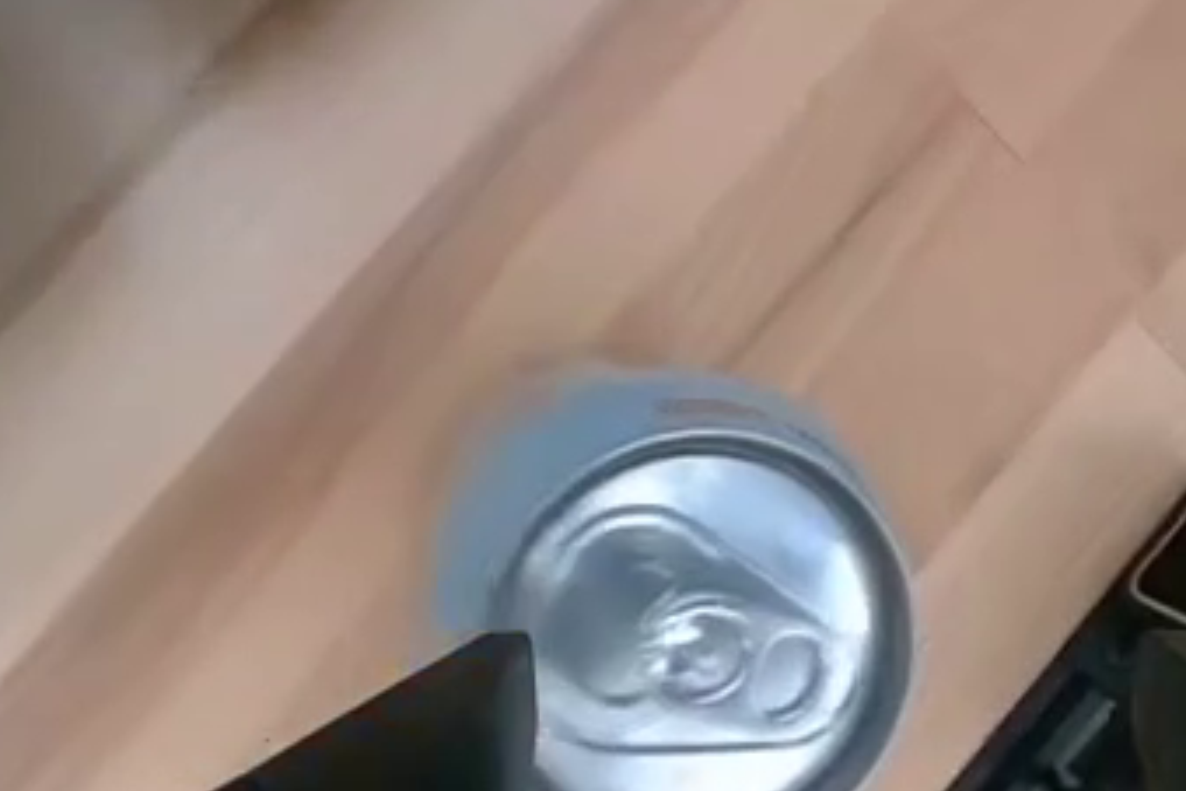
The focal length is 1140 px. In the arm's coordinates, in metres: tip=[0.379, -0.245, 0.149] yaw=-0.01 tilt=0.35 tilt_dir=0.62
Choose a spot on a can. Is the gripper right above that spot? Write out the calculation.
Can: pixel (666, 533)
Going straight down, the gripper lands at: (749, 616)
Gap right in the image ≈ -0.009 m
Gap up in the image ≈ 0.011 m
Image right, in the arm's axes = (cos(yaw), sin(yaw)) = (cos(-0.01), sin(-0.01)) = (1.000, -0.010)
Image up, in the arm's axes = (-sin(yaw), cos(yaw)) = (0.010, 1.000)
Move = gap right × image right + gap up × image up = -0.009 × (1.000, -0.010) + 0.011 × (0.010, 1.000) = (-0.009, 0.011) m
New position = tip + move = (0.379, -0.245) + (-0.009, 0.011) = (0.370, -0.234) m
Length of the move = √((-0.009)² + 0.011²) = 0.014 m
Lined up (within 0.02 m)? 0.014 < 0.02, so yes
